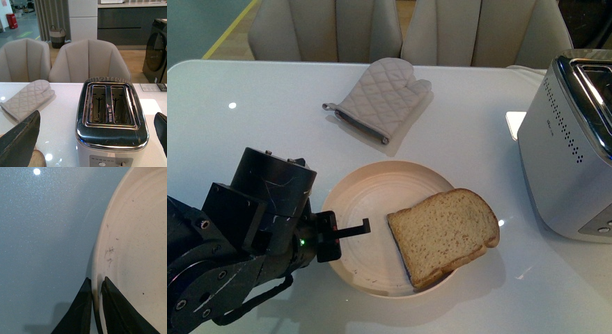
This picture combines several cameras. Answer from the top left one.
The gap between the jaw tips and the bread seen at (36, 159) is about 34.6 cm.
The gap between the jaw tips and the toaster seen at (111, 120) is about 21.4 cm.
